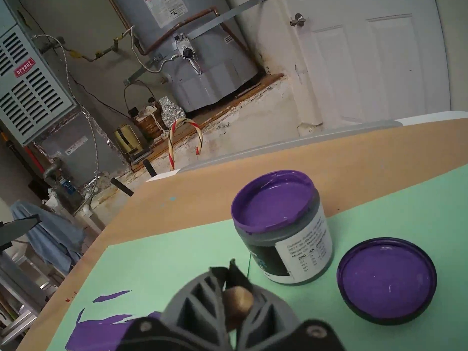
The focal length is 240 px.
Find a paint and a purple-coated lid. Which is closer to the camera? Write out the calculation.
Paint: at (277, 209), depth ≈ 19.5 cm
Purple-coated lid: at (386, 278), depth ≈ 17.3 cm
Compare the depths: 17.3 < 19.5
Closer to the camera: purple-coated lid
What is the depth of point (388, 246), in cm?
19.0
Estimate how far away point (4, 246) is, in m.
0.298
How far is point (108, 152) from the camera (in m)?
1.426
